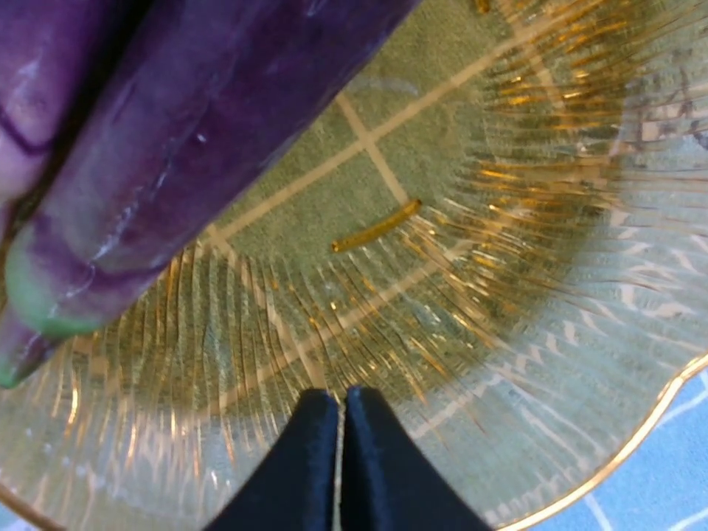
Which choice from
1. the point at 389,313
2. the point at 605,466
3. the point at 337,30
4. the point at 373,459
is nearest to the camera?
the point at 373,459

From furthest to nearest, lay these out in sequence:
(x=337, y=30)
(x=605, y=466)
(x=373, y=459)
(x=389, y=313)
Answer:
1. (x=389, y=313)
2. (x=605, y=466)
3. (x=337, y=30)
4. (x=373, y=459)

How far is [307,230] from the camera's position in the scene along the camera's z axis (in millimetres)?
183

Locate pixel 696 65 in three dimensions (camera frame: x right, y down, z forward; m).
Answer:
(0.089, -0.052, 0.179)

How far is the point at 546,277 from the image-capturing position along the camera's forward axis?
0.628 ft

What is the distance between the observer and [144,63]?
137 mm

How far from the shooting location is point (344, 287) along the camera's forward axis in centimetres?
18.8

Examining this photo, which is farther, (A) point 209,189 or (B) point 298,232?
(B) point 298,232

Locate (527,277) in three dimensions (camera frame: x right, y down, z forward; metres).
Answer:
(0.049, 0.003, 0.191)

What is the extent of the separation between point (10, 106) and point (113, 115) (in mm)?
22

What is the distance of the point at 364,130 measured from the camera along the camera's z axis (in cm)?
17.9

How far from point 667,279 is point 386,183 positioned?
81 millimetres

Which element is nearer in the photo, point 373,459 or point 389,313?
point 373,459

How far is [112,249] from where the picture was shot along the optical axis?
14.7 centimetres

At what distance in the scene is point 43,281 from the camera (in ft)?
0.48

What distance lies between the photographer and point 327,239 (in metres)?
0.18

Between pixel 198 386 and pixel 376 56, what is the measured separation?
103 mm

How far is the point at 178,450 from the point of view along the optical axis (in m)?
0.18

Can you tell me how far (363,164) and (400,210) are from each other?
1.6 cm

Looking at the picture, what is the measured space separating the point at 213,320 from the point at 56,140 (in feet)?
0.21

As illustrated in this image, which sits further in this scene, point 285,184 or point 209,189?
point 285,184

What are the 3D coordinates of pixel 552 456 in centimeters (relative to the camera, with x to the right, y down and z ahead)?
(5.2, 5.0, 17.7)
